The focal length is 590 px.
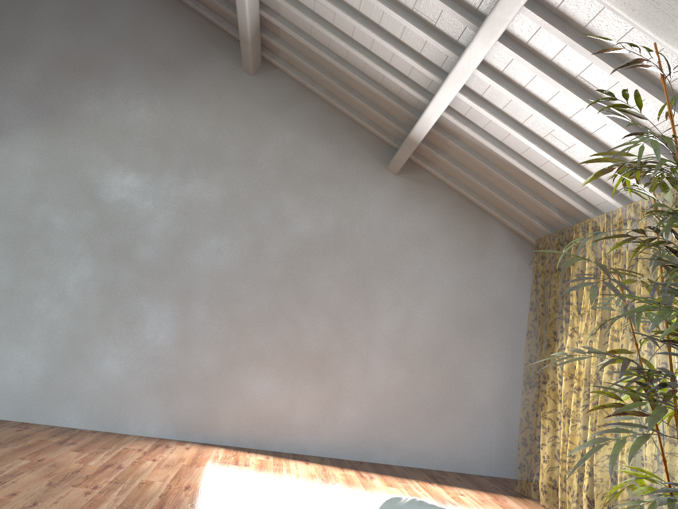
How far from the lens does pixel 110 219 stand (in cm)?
634

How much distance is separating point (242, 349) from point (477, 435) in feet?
9.01

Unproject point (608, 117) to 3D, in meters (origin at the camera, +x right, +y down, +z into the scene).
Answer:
(1.86, -0.94, 4.04)

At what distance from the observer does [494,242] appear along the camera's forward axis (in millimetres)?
6796

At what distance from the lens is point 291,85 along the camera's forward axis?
22.3 feet

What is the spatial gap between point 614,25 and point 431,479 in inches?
171

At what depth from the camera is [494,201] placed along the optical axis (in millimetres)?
6459

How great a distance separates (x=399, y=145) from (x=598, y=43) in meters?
3.08

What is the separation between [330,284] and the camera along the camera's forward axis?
21.4ft

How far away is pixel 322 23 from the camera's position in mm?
5274

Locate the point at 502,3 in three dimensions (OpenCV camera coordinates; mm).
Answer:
(951, -1454, 3407)

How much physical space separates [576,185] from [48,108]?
552cm

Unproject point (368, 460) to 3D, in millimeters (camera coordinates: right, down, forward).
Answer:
(316, 2209, 6288)

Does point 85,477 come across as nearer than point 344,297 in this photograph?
Yes

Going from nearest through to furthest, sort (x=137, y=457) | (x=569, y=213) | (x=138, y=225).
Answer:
(x=137, y=457) < (x=569, y=213) < (x=138, y=225)

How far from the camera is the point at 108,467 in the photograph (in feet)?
15.1

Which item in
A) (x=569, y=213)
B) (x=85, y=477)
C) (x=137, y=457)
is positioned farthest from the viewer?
(x=569, y=213)

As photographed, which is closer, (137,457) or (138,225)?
(137,457)

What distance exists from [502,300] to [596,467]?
16.0 m

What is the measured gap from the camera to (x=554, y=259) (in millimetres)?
15973

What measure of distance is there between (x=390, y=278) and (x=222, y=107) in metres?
2.72

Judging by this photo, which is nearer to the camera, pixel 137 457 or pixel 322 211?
pixel 137 457

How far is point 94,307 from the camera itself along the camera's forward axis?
6.19 metres
